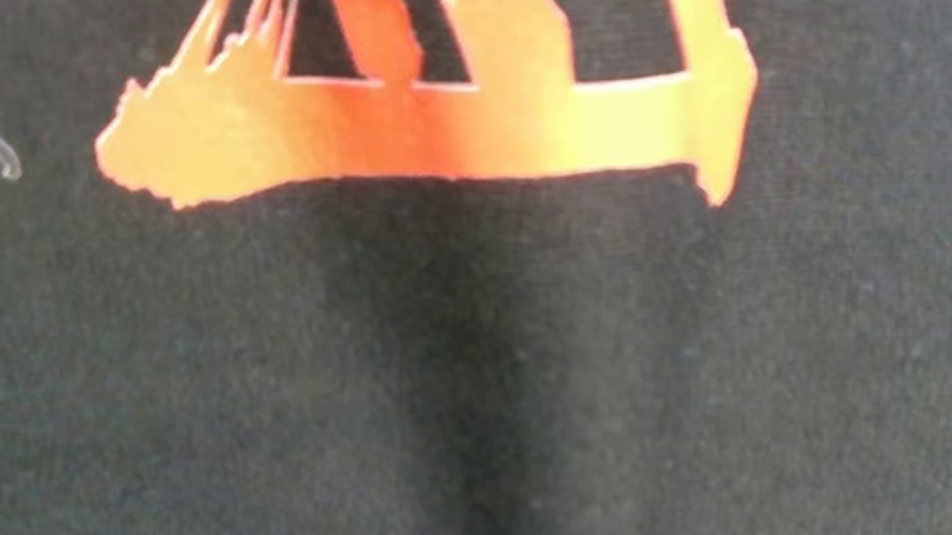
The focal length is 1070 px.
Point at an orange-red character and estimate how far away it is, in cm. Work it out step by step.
Position in the image: (428, 109)
Opposite edges: (122, 96), (753, 96)
Span in the image = 753 - 122 = 631 px
Actual span: about 5.8 cm
Distance = focal length * actual span / span in the image = 1070 * 5.8 / 631 = 9.8 cm
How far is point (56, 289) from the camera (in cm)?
10.2
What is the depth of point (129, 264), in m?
0.10
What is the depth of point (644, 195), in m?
0.10
